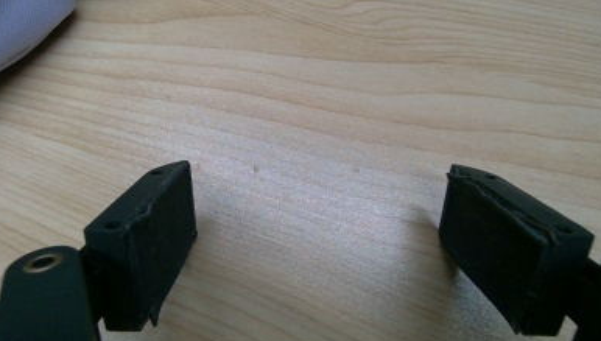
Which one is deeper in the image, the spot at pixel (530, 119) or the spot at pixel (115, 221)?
The spot at pixel (530, 119).
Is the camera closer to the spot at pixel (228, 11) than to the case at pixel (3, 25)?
No.
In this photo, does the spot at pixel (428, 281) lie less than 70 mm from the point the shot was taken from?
No.
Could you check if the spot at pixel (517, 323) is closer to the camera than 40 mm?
No.
